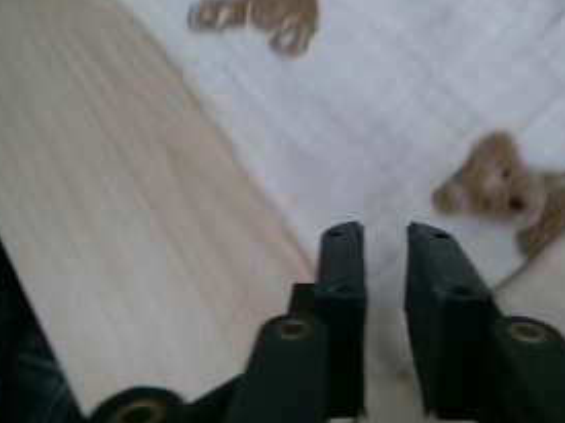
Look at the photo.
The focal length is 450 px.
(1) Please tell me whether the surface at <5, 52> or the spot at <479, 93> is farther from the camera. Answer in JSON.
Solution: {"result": "surface at <5, 52>"}
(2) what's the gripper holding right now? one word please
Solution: nothing
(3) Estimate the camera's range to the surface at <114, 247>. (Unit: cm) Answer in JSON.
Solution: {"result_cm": 17}
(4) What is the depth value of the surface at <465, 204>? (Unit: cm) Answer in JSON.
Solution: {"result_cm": 14}
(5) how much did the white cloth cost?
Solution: i can't tell the cloth's price from a photo.
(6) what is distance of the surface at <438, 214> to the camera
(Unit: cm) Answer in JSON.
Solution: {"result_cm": 14}
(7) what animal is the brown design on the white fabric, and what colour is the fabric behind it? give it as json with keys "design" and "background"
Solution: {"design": "bear", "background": "white"}
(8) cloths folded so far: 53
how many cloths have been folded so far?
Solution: 53 cloths have been folded so far.
